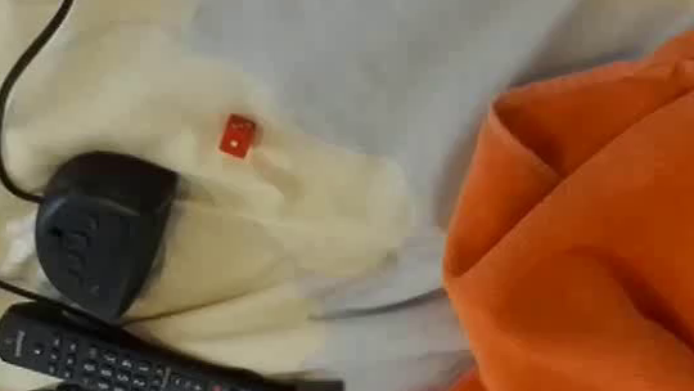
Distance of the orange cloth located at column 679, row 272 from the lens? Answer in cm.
47.1
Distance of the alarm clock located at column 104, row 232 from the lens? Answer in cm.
52.6
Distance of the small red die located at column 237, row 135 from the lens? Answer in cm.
49.8
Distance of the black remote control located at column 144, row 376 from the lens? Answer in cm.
59.6
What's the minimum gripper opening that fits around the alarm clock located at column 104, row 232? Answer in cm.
7.1
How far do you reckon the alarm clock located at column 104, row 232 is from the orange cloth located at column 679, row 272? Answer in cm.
31.1
